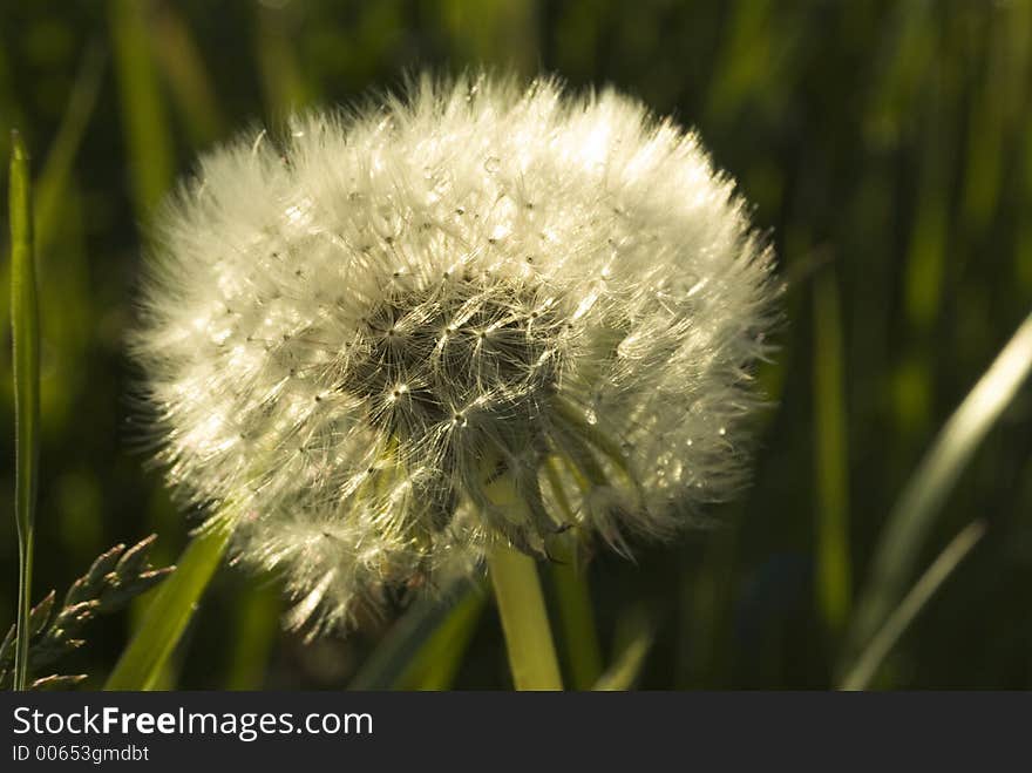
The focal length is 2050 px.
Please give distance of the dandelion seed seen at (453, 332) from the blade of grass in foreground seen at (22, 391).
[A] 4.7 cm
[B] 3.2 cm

B

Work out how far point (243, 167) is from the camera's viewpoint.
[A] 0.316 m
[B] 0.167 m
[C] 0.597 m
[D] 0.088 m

B

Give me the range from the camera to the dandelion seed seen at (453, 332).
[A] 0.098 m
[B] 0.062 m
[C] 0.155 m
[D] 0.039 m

C

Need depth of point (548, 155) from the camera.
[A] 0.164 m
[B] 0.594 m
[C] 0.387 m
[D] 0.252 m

A

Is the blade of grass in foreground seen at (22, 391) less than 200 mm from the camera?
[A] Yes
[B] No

A

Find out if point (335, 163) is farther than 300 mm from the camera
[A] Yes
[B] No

B

